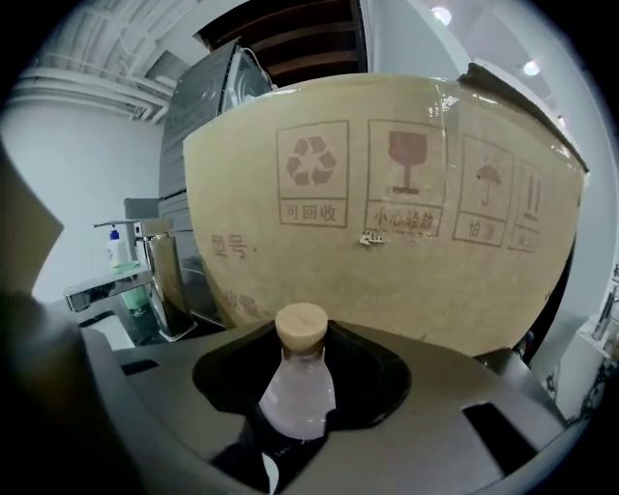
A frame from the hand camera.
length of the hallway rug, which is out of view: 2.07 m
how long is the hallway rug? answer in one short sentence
the hallway rug is 2.07 m long.

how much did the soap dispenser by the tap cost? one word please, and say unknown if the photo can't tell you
unknown

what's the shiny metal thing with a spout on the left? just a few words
a tap (faucet)

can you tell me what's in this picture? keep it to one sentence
a fisheye view from a gripper shows a small clear bottle with a round stopper in front of a big cardboard box, with a metal tap and a soap bottle off to the left.

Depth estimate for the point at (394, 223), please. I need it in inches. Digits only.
3.1

